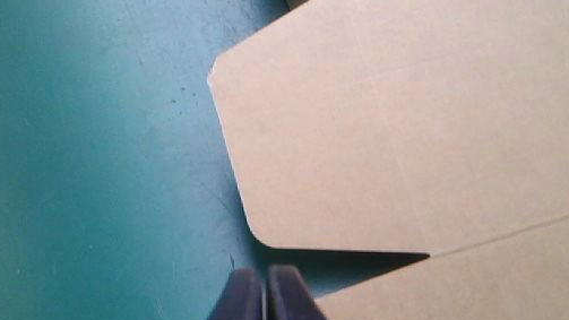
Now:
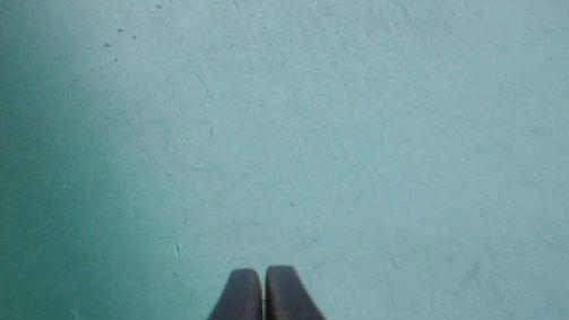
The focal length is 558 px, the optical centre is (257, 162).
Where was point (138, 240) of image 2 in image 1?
[202, 254]
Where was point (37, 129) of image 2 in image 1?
[123, 168]
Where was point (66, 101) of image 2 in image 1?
[143, 146]
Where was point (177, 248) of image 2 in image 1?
[231, 261]
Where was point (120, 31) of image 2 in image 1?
[183, 89]
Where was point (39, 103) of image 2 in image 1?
[123, 148]
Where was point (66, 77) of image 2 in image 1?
[142, 127]
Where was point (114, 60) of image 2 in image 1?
[179, 113]
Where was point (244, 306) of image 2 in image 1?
on the gripper
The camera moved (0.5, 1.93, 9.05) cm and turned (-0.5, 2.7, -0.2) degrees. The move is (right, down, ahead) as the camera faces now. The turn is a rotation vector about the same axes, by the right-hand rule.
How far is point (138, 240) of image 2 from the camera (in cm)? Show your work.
Same point in image 1: (202, 254)
Lens distortion: small
Corrected for the turn = (202, 254) rotated by (0.5, -2.7, 0.2) degrees = (175, 249)
Shift in x = 175 - 138 = 37 px
Pixels from centre = 175 - 257 = -82 px
Depth = (focal length * move right - pixels from centre * move ahead) / shift = (558 * 0.5 - (-82) * 9.05) / 37 = (279 - (-742.1)) / 37 = 1021.1 / 37 = 27.6 cm
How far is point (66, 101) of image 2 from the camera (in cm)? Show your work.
Same point in image 1: (143, 146)
Lens distortion: small
Corrected for the turn = (143, 146) rotated by (0.5, -2.7, 0.2) degrees = (115, 140)
Shift in x = 115 - 66 = 49 px
Pixels from centre = 115 - 257 = -142 px
Depth = (focal length * move right - pixels from centre * move ahead) / shift = (558 * 0.5 - (-142) * 9.05) / 49 = (279 - (-1285.1)) / 49 = 1564.1 / 49 = 31.9 cm
